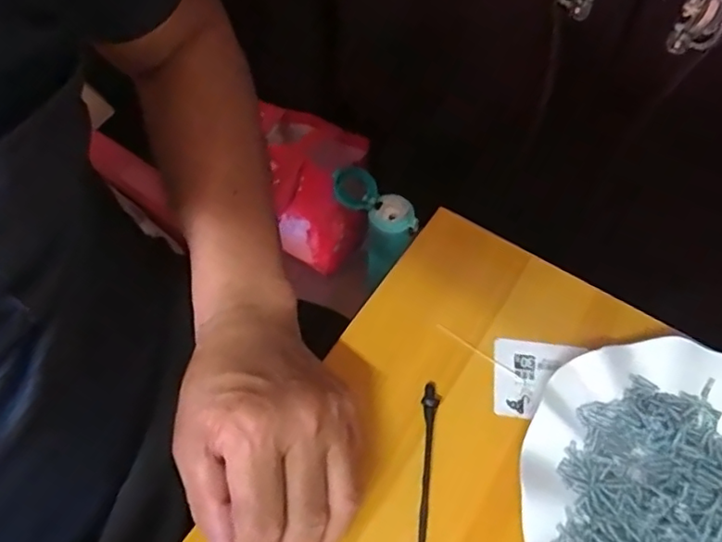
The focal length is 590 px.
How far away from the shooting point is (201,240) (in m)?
0.352

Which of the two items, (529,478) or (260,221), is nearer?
(529,478)

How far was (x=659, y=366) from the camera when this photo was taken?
0.349m

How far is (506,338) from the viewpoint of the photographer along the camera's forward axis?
0.376 m

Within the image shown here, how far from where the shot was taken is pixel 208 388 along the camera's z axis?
0.292 metres

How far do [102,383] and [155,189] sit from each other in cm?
17.6

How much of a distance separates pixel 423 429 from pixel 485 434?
36 mm

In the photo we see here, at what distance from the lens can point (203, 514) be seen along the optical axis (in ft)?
0.963

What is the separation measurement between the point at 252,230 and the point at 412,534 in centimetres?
19.3

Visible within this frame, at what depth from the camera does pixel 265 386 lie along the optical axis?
284mm

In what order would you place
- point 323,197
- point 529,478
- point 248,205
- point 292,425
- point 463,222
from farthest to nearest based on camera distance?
point 323,197 > point 463,222 > point 248,205 > point 529,478 > point 292,425

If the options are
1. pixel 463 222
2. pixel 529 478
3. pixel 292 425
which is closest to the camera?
pixel 292 425

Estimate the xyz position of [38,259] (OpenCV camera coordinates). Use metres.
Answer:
(-0.152, -0.006, 0.278)

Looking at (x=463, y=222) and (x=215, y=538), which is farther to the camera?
(x=463, y=222)

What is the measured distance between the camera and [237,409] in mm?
272

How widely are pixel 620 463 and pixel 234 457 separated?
0.690 feet

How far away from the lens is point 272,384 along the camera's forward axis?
286 millimetres

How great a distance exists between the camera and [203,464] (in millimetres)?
297

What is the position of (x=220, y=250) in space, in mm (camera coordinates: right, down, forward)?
(-83, -12, 348)

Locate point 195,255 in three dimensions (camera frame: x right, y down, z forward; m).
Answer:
(-0.098, -0.010, 0.349)

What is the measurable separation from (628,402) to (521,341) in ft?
0.227

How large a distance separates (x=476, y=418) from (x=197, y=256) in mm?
190

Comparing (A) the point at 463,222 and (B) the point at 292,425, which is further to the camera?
(A) the point at 463,222
